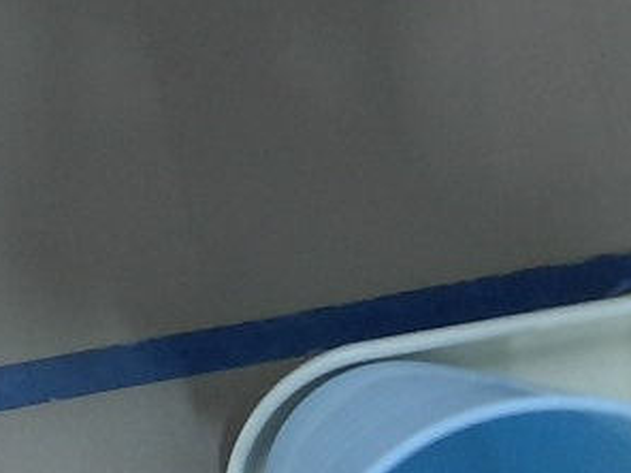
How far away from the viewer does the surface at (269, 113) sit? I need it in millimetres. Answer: About 208 millimetres.
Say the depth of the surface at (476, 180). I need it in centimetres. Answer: It's roughly 21.4 centimetres from the lens.
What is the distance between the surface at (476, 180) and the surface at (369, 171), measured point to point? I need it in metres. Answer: About 0.022 metres apart.
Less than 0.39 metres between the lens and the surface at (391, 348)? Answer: yes
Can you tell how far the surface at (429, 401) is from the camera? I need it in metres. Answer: The surface at (429, 401) sits about 0.166 metres away.
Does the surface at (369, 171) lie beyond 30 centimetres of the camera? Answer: no
